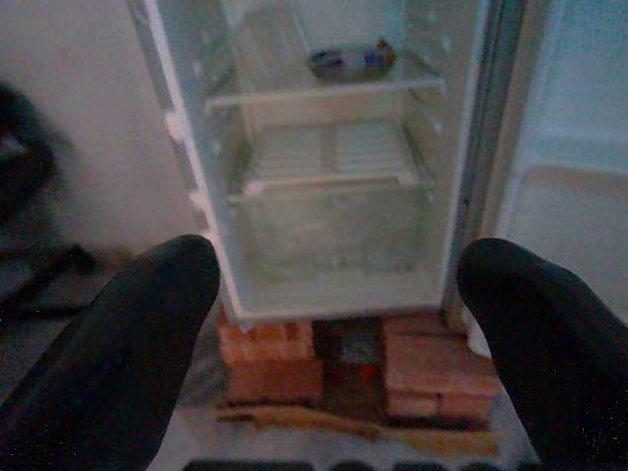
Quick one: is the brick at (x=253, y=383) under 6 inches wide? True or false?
true
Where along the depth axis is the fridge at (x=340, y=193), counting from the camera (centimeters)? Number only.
74.0
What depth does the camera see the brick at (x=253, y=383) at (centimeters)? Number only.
86.7
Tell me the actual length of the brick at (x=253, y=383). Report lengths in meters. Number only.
0.201
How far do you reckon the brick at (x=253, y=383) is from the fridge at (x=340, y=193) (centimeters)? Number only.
45.2
